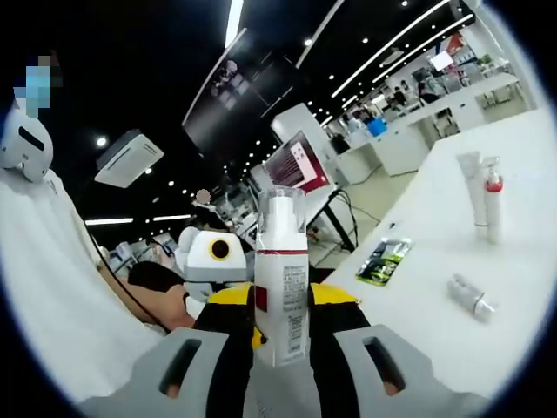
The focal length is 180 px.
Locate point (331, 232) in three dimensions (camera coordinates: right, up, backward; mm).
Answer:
(593, -310, -2087)

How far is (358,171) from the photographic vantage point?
141.85 inches

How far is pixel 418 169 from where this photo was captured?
2195 mm

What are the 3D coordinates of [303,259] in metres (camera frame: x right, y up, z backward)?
(0.014, -0.033, -0.108)

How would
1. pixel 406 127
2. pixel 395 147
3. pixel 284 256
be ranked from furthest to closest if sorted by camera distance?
1. pixel 395 147
2. pixel 406 127
3. pixel 284 256

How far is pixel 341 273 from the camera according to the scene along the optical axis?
0.48 m

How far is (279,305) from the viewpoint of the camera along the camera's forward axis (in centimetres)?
9.8

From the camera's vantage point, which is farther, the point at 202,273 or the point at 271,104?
the point at 271,104

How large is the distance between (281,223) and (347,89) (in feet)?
19.76

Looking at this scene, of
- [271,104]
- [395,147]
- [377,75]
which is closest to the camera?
[271,104]

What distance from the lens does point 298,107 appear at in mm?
4547

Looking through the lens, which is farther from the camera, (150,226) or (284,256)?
(150,226)

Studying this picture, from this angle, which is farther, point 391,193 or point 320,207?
point 391,193

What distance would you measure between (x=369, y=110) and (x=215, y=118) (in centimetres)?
506.5

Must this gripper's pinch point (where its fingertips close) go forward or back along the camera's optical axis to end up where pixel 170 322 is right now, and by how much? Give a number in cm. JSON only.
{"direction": "forward", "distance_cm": 7.3}

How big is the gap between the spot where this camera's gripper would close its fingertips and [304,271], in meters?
0.03

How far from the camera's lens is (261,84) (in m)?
0.53

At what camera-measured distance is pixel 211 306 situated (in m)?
0.08

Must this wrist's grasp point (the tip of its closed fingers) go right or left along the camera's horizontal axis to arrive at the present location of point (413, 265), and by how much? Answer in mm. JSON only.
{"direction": "right", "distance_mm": 288}

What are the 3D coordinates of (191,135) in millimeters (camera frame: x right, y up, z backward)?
(-446, 354, -805)

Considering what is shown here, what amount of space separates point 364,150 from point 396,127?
125.4 centimetres

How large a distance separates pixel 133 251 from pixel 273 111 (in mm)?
5866

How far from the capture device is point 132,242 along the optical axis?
421.6cm

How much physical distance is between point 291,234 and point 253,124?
62.7 centimetres

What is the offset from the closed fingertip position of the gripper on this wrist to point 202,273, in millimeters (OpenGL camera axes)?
(-100, -21, -58)

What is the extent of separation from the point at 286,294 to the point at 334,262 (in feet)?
6.24

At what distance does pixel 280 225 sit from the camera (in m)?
0.11
